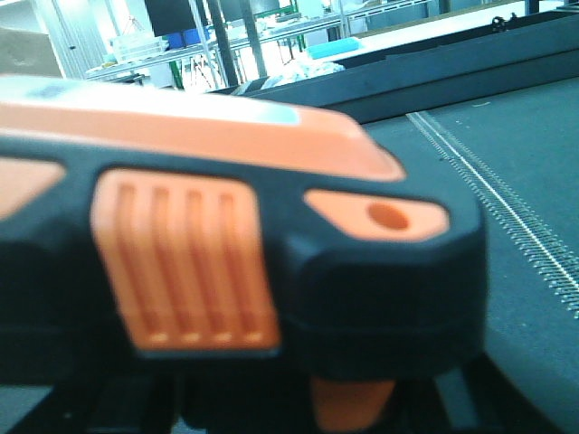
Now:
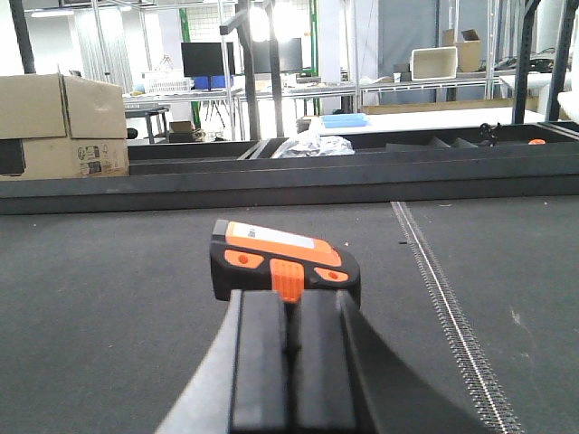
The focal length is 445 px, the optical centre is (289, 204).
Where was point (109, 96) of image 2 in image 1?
[32, 46]
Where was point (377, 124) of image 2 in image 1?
[371, 44]
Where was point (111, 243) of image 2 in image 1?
hidden
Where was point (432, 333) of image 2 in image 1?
[530, 293]
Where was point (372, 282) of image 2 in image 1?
hidden
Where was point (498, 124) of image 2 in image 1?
[513, 15]
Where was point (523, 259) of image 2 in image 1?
out of view
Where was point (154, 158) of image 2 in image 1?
hidden
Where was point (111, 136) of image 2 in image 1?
hidden
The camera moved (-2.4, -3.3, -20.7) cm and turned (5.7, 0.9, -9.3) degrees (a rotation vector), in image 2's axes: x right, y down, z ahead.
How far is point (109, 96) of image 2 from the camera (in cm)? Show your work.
Match in image 1: (32, 46)
Lens distortion: small
With the camera's turn undone = (32, 46) rotated by (-5.7, -0.9, 9.3) degrees = (56, 55)
Disparity in x = 56 - 109 = -53 px
Pixels from centre = 56 - 289 = -233 px
Depth = (focal length · move right - pixels from centre · move ahead) / disparity = (445 · (-2.4) - (-233) · (-20.7)) / (-53) = (-1068 - 4823.1) / (-53) = -5891.1 / (-53) = 111.2 cm
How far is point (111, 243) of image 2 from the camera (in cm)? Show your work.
Match in image 1: hidden, so can't triangulate
Estimated depth ≈ 77.7 cm
